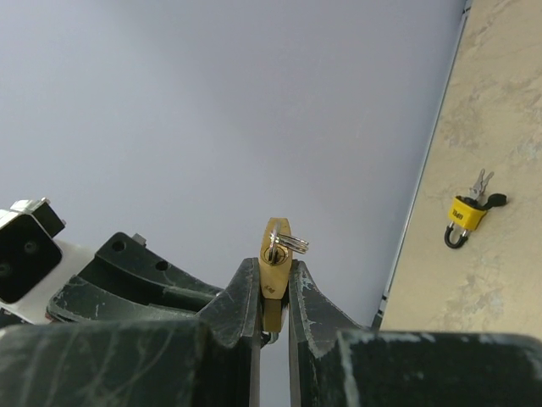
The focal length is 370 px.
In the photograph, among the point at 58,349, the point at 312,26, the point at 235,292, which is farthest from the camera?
the point at 312,26

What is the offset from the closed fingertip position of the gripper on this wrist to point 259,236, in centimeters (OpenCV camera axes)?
(-2.4, 3.4, 56.0)

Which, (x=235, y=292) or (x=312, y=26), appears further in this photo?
(x=312, y=26)

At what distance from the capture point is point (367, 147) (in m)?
0.738

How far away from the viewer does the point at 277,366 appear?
83 millimetres

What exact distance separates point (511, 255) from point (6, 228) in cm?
52.6

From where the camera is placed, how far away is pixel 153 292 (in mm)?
210

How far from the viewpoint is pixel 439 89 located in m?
0.759

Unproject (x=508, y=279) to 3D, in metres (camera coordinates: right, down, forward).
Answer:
(0.303, 0.097, 0.456)

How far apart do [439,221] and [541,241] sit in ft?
0.631

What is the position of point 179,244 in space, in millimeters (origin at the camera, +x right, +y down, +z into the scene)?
(-167, 76, 679)

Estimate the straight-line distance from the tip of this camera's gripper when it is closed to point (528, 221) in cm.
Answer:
44.2

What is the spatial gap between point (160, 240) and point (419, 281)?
18.19 inches

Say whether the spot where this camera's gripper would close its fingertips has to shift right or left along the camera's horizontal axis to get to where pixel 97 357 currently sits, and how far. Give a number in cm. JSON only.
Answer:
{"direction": "left", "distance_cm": 1.7}

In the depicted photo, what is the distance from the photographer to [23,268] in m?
0.217

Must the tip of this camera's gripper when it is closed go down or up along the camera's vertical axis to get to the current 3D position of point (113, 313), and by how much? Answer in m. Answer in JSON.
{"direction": "down", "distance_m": 0.031}

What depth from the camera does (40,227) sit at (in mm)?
223

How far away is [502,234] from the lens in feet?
1.587

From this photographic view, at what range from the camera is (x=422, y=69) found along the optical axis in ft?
2.459

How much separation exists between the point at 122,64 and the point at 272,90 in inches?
10.44

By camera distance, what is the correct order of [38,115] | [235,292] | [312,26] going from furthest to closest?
[312,26] → [38,115] → [235,292]

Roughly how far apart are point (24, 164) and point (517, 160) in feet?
2.484

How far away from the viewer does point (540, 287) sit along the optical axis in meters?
0.413

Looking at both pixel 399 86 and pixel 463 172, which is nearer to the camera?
pixel 463 172

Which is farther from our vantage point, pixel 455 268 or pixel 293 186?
pixel 293 186

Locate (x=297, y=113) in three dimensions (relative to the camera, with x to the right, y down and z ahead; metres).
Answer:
(0.051, -0.172, 0.706)

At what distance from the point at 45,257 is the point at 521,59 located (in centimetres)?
64.8
